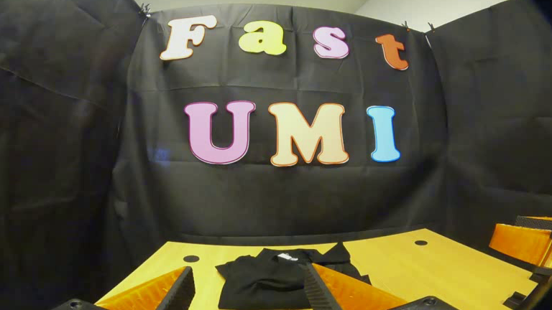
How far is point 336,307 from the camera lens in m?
0.085

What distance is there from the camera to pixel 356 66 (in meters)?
0.951

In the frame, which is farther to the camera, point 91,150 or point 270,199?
point 270,199

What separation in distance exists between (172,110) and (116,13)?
0.653 m

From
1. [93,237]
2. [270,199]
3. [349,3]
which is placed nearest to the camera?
[93,237]

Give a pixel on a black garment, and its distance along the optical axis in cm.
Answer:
(261, 285), 43.1 cm

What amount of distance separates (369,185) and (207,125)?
755mm

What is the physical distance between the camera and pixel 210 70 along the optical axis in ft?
3.044

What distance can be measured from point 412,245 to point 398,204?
1.054 ft

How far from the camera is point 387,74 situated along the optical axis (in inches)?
37.74

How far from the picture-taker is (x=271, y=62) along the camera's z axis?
943 mm

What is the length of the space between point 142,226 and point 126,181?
0.244 metres

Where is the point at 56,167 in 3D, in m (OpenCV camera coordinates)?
(-0.640, 0.039, 0.434)

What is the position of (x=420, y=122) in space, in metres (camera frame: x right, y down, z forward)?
(0.705, -0.180, 0.937)

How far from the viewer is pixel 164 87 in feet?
2.992

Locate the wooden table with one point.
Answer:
(430,278)

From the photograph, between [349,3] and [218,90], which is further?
[349,3]

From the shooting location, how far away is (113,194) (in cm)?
75.9

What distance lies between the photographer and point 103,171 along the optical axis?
2.289 feet
